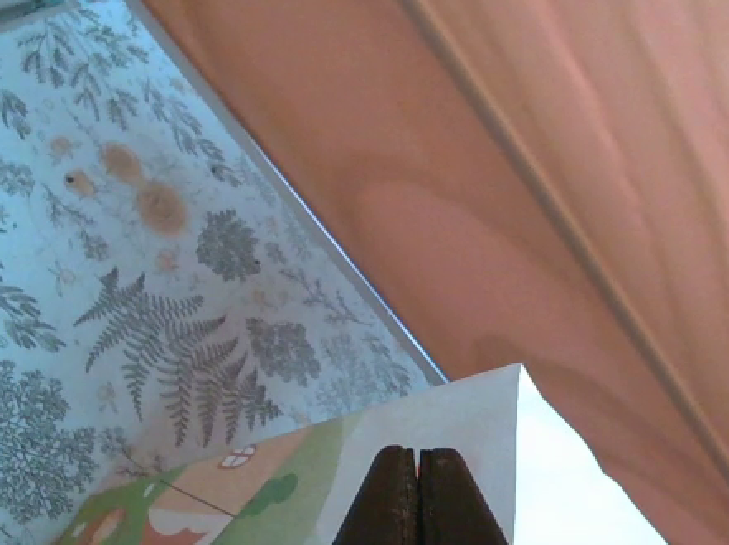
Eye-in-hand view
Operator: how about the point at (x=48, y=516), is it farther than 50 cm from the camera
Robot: no
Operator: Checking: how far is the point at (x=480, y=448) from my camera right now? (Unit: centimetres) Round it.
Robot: The point at (x=480, y=448) sits about 19 cm away.
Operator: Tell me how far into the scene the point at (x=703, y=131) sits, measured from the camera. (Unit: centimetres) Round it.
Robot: That's 46 cm.
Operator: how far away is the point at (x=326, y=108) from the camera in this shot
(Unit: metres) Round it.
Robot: Depth: 0.55 m.
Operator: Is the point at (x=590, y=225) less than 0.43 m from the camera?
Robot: no
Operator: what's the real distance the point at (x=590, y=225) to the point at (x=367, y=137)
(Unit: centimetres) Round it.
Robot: 20 cm or so.
